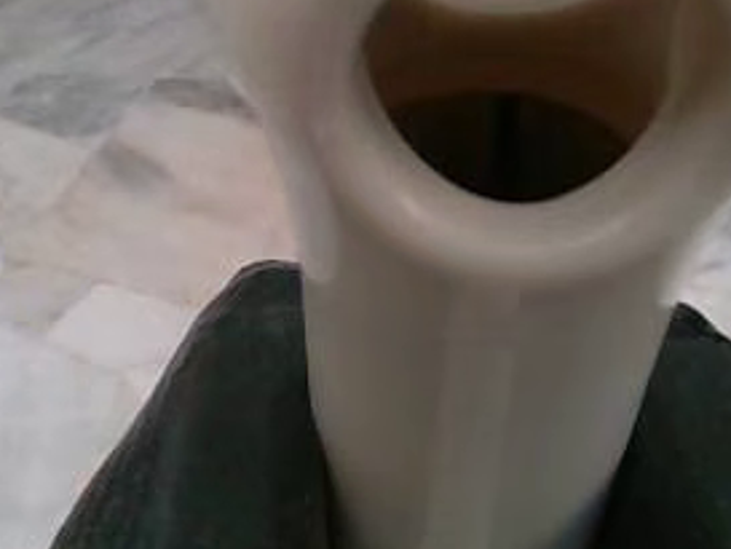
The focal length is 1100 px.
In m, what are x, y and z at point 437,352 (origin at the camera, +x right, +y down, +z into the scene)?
(0.004, 0.004, 0.059)

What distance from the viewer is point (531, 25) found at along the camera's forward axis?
2.51 inches

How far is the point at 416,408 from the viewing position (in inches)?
2.43

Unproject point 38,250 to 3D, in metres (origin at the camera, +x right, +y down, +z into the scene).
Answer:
(-0.389, -0.029, 1.298)

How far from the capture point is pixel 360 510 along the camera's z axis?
7.0 cm

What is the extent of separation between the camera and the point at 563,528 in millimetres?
70

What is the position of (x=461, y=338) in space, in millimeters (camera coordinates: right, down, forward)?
(5, 3, 58)

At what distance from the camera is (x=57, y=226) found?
52.13 inches

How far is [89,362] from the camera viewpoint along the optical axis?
1.152 metres

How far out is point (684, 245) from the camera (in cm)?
6.1

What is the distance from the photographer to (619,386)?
6.3 centimetres

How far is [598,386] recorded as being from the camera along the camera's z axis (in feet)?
0.203
